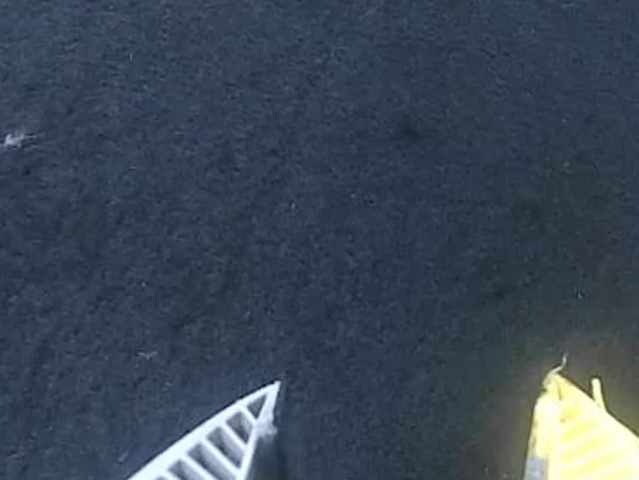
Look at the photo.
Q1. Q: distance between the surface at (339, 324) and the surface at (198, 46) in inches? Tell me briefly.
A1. That's roughly 4.6 in.

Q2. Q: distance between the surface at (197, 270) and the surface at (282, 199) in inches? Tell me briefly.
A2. That's roughly 1.4 in.

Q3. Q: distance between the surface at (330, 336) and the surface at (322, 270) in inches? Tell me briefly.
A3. That's roughly 0.8 in.

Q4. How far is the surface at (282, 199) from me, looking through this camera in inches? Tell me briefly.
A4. Approximately 9.3 in.

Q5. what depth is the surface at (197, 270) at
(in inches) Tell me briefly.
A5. It's roughly 8.6 in from the lens.

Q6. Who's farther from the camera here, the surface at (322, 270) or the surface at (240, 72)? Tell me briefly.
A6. The surface at (240, 72) is deeper.

